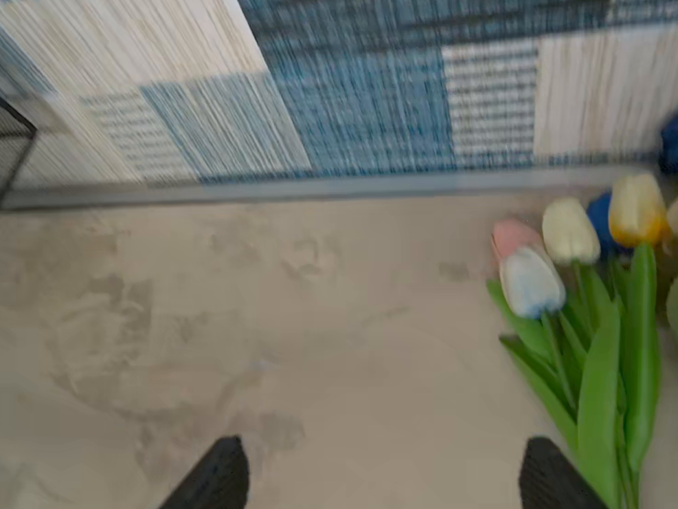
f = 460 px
Operator: Checking: how far is the point at x=264, y=148 from my camera right now in centimetres?
Robot: About 45.4 cm
Operator: distance from camera to the point at x=396, y=452 in centimetres?
Robot: About 30.6 cm
Operator: Estimate the distance between the camera and the point at x=665, y=281. [centimetres]
Robot: About 26.4 cm
Operator: Tell me by how much the point at x=173, y=290 is farther from the camera than the point at x=437, y=14. [centimetres]
Robot: About 12.3 cm
Operator: Could you estimate how far the point at x=365, y=50 is from the camera in centimetres?
Robot: About 34.1 cm
Operator: The point at x=250, y=353 — depth in centimetres?
Robot: About 37.3 cm
